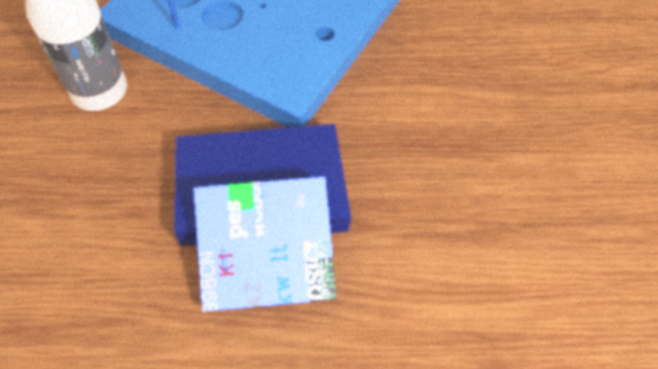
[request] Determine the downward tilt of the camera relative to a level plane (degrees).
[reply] 59°
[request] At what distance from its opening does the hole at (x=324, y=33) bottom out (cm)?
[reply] 1.2cm
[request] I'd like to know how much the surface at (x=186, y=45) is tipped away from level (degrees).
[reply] 0°
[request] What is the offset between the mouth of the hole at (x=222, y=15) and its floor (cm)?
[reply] 0.7cm
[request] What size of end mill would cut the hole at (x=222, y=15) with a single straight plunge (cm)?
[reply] 3.3cm
